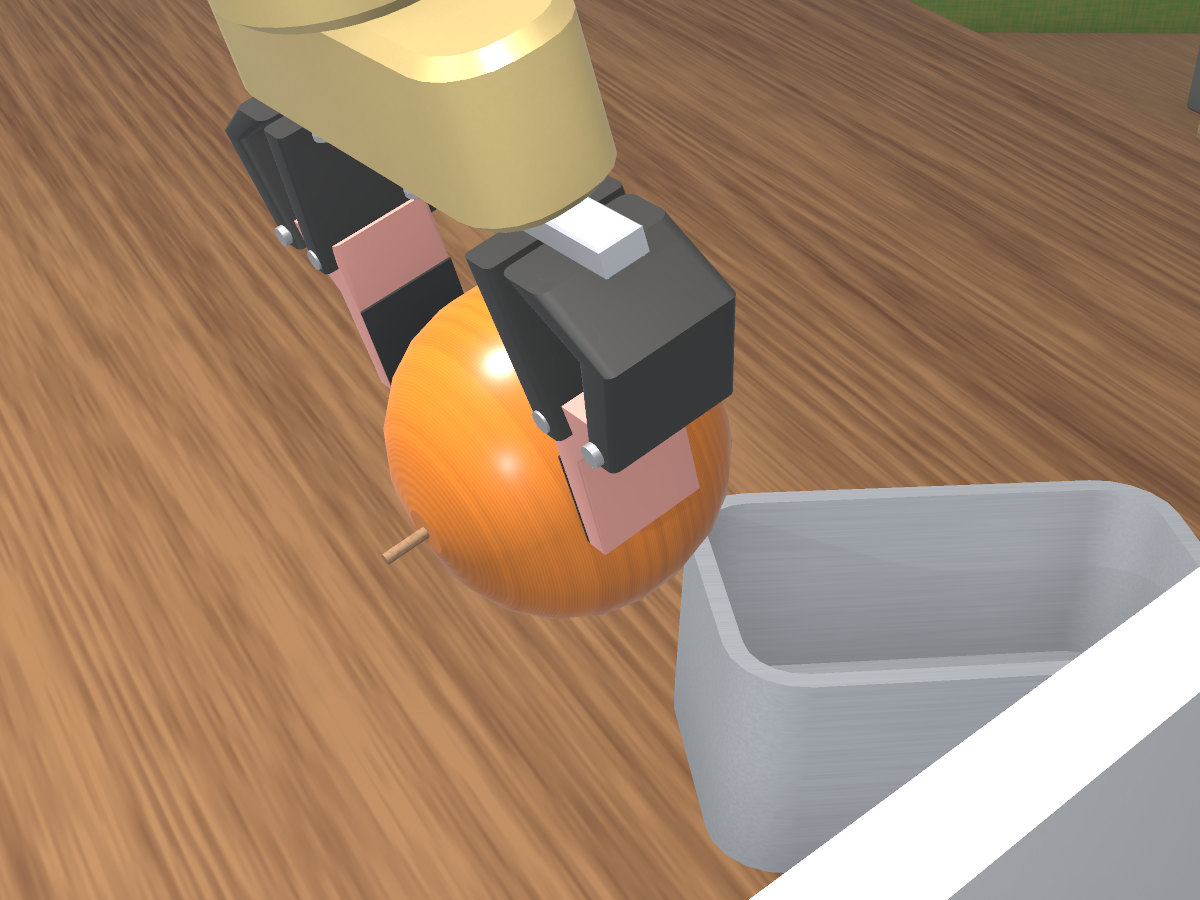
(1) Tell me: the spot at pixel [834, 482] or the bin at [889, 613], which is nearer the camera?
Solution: the bin at [889, 613]
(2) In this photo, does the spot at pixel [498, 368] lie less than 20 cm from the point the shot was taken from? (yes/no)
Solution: no
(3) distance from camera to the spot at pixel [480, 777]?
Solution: about 52.2 cm
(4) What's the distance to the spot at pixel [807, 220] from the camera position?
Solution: about 87.7 cm
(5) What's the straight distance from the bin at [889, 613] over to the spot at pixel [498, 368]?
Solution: about 24.9 cm
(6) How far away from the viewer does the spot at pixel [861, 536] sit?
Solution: about 54.6 cm
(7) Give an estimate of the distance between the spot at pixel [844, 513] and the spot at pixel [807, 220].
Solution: about 36.1 cm
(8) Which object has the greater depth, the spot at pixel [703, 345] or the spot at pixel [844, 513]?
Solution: the spot at pixel [844, 513]
